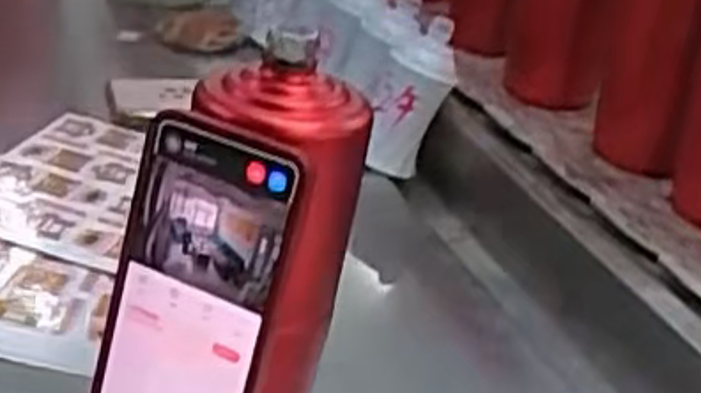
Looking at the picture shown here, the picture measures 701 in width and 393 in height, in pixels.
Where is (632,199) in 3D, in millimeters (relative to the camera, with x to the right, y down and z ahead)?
(202, 2, 849)

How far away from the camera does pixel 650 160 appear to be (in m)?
0.89

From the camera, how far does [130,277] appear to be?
0.52 metres

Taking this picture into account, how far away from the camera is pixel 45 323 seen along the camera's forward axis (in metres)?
0.64

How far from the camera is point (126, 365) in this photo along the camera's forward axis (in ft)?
1.72

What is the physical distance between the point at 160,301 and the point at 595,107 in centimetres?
52.3

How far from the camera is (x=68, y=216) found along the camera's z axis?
73.2 cm

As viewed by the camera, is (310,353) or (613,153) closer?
(310,353)

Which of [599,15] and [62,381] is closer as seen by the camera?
[62,381]

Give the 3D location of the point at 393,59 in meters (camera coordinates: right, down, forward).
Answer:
(0.034, -0.111, 0.933)

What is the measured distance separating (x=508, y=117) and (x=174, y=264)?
0.50 meters

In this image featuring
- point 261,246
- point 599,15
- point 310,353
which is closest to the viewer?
point 261,246

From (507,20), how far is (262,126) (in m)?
0.54

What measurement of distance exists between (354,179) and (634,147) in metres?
0.41

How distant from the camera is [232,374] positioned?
1.659 ft

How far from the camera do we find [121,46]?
1.10 meters

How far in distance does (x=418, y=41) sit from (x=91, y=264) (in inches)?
14.18

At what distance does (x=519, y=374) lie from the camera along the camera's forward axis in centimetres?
66.9

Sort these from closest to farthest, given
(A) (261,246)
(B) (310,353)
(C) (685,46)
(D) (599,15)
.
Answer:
(A) (261,246) → (B) (310,353) → (C) (685,46) → (D) (599,15)

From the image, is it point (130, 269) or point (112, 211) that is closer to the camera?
point (130, 269)

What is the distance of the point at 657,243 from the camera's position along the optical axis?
77.8 centimetres

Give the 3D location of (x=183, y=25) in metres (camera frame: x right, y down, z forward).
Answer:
(-0.166, -0.170, 1.120)

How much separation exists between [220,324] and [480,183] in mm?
423
